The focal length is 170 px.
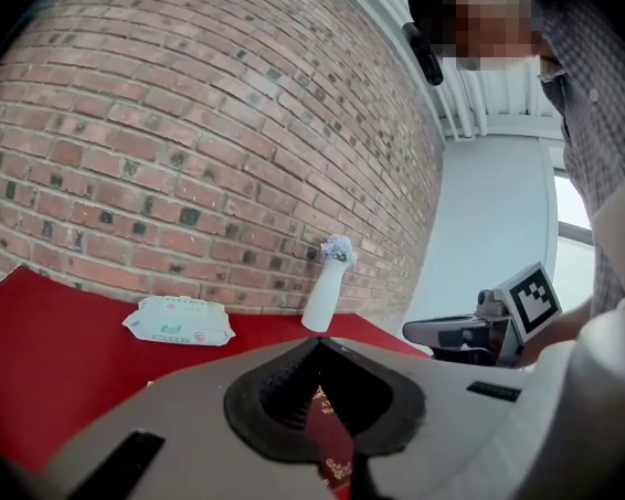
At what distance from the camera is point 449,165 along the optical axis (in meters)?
1.333

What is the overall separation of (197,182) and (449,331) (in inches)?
20.31

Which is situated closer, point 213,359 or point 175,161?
point 213,359

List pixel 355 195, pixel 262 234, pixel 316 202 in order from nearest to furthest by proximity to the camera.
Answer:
pixel 262 234
pixel 316 202
pixel 355 195

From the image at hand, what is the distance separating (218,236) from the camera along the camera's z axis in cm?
37.8

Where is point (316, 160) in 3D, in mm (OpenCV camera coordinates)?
(12, -288, 501)

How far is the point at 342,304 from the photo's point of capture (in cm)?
73.0

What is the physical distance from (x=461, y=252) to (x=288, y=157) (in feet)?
5.157

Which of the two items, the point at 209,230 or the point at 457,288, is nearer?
the point at 209,230

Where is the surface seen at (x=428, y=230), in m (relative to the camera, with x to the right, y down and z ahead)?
(1.032, -0.186, 1.300)

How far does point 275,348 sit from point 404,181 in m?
1.068

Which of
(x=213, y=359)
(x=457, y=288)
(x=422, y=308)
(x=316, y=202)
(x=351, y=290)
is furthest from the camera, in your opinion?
(x=422, y=308)

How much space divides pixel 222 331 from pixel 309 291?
0.355 m

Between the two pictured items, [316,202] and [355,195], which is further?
[355,195]

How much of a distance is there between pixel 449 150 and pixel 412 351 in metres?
2.004

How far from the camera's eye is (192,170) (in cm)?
31.1

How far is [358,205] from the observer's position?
0.660 metres

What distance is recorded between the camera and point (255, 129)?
0.372 m

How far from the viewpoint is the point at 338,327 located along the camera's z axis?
22.43 inches

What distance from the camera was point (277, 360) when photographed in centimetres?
7.4

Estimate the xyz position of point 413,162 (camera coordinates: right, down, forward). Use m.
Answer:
(0.646, -0.569, 0.913)

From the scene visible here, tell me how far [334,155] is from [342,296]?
57.2 cm

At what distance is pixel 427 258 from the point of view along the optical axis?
1.372 meters
